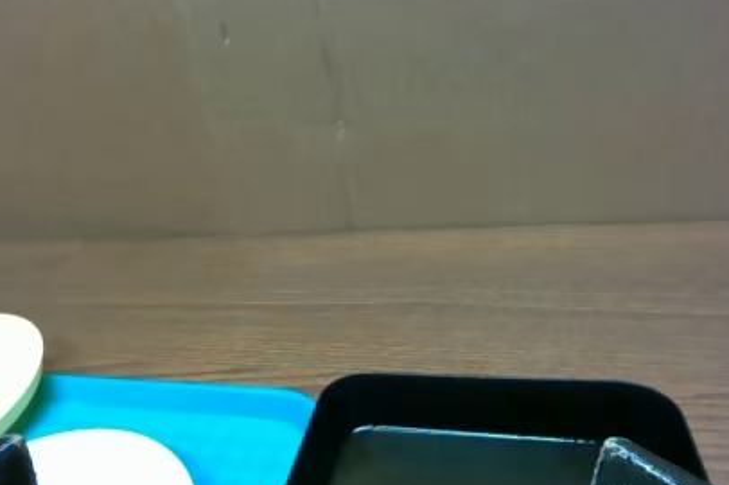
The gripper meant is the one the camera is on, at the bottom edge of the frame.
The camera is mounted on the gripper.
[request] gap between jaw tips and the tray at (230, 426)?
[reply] I'd put it at 30.4 cm.
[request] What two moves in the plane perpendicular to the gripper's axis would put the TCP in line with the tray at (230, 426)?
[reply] The gripper should go 5.4 cm left and 19.2 cm down.
